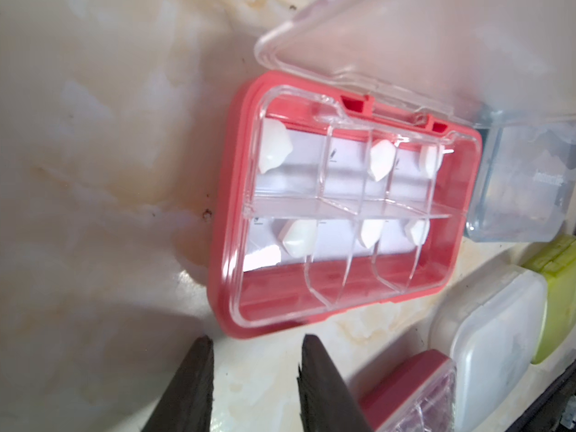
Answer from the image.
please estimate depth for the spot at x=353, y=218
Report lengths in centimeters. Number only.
11.6
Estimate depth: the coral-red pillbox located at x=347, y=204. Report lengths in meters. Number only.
0.114
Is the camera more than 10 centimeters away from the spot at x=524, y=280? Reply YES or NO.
YES.
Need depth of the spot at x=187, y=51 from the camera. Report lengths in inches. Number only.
2.8
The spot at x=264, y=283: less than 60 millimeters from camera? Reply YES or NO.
NO.
